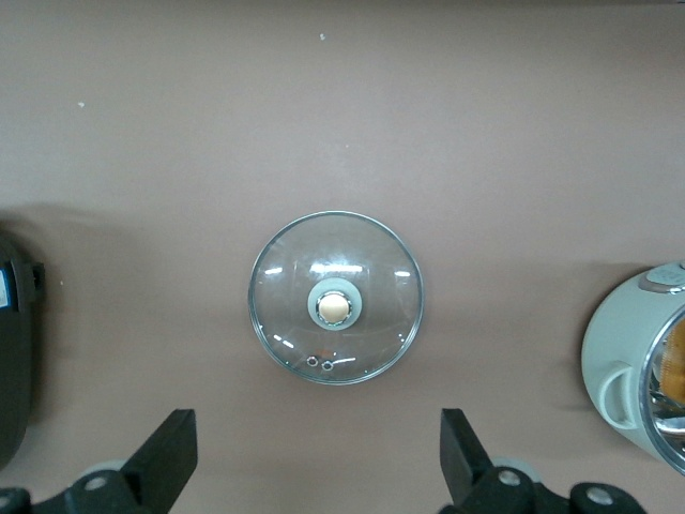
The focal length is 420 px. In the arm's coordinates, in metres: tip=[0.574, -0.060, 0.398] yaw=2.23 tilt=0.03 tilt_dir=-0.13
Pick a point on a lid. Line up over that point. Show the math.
Lid: pixel (336, 286)
Going straight down, the gripper lands at: (345, 274)
Error right in the picture ≈ -0.011 m
Error up in the picture ≈ -0.013 m
Picture right, in the arm's axes = (cos(yaw), sin(yaw)) = (cos(2.23), sin(2.23)) = (-0.612, 0.790)
Picture up, in the arm's axes = (-sin(yaw), cos(yaw)) = (-0.790, -0.612)
Move = error right × picture right + error up × picture up = -0.011 × (-0.612, 0.790) + (-0.013) × (-0.790, -0.612) = (0.017, -0.001) m
Goal = tip + move = (0.574, -0.060) + (0.017, -0.001) = (0.591, -0.061) m
Distance to move = √(0.017² + (-0.001)²) = 0.017 m
Lined up before the move (within 0.02 m)? 0.017 < 0.02, so yes
